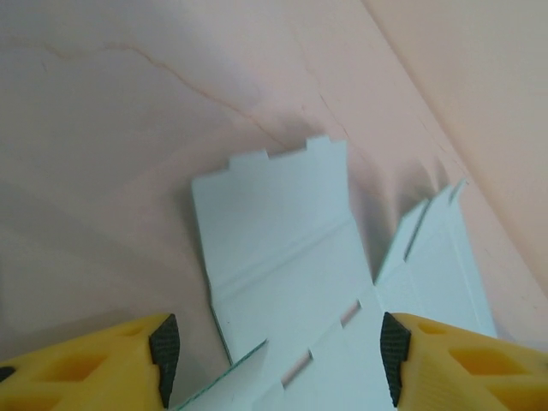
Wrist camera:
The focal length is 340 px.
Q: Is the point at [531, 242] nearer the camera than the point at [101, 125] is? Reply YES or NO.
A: NO.
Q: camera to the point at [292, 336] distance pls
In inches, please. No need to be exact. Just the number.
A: 5
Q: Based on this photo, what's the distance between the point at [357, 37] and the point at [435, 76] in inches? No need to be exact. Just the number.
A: 4
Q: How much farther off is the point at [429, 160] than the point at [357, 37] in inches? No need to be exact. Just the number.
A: 2
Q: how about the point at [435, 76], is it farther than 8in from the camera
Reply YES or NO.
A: YES.
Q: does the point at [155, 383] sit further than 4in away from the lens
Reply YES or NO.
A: NO.
